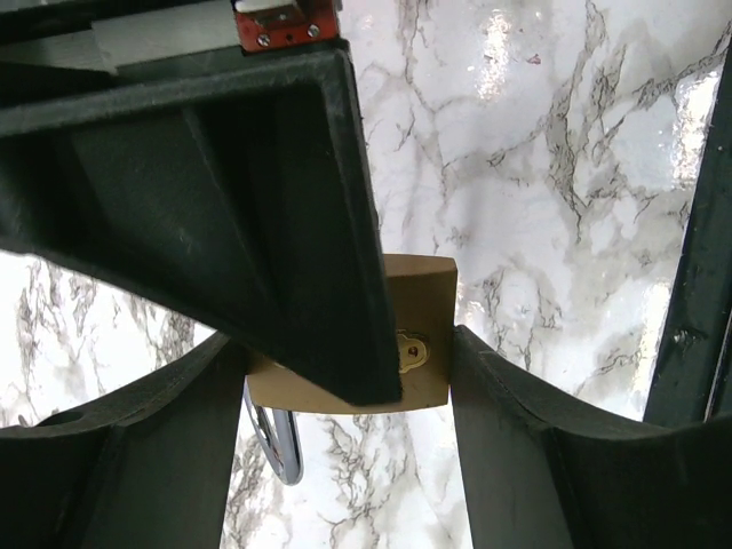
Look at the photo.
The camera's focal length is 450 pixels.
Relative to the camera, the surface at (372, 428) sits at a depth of 0.370 m.
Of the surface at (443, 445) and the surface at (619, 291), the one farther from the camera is the surface at (443, 445).
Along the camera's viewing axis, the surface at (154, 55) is 0.086 m out.
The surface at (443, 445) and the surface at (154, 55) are 0.331 m apart.
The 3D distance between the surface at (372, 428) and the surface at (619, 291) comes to 0.214 m.
